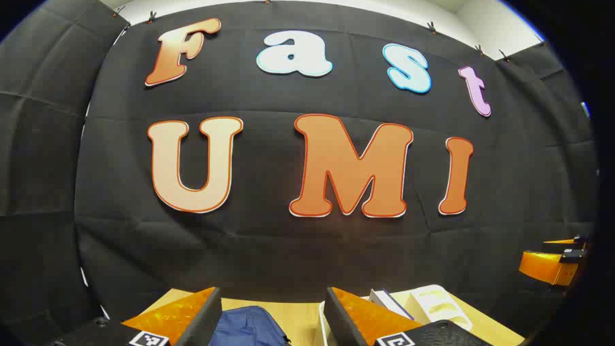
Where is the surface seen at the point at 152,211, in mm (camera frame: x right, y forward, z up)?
(-511, 582, -142)

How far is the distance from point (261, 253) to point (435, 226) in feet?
1.987

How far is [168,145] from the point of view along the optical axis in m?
0.577

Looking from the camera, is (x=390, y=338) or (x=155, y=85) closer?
(x=390, y=338)

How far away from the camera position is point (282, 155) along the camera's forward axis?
612 mm

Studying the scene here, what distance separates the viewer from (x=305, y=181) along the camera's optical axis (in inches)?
24.28

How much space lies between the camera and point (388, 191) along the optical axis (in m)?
0.647

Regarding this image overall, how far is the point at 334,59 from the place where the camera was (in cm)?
63.2

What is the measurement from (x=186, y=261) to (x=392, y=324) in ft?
2.471

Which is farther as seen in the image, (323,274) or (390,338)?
(323,274)

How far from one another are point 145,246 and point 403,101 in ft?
3.458

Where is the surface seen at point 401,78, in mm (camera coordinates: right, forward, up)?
(335, 638, 369)

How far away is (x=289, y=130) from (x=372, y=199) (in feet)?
1.111

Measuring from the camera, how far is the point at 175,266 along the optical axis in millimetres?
611

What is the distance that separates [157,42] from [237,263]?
3.352 ft

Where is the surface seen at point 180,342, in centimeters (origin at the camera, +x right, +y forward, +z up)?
(-4.8, 5.1, -7.9)

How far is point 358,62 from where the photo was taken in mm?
639

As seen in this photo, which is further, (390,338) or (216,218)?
(216,218)

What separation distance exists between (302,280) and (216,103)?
0.705 m

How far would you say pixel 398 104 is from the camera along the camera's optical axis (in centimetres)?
64.2

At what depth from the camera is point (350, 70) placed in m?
0.638
